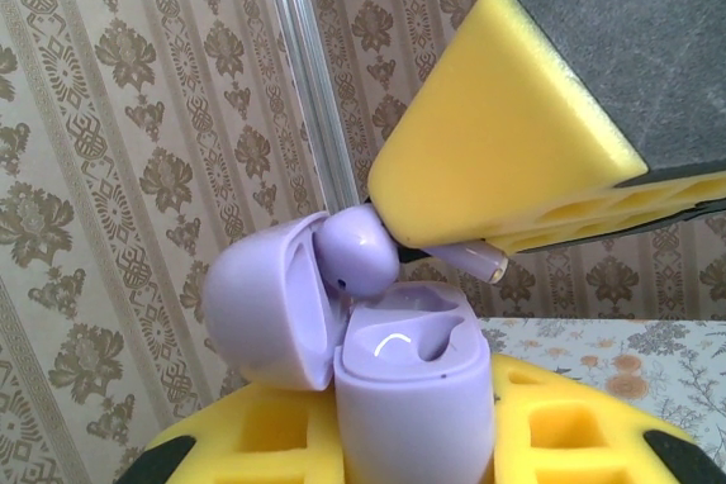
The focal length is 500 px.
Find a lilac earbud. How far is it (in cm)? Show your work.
Pixel: (356, 251)
Edges: (335, 214), (375, 294)
Span in the image = sqrt((375 - 335)^2 + (294 - 214)^2) = 89 px
Real span: about 1.4 cm
Distance = focal length * real span / span in the image = 500 * 1.4 / 89 = 7.9 cm
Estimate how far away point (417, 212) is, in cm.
7.6
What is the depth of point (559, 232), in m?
0.089
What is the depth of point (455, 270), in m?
0.779
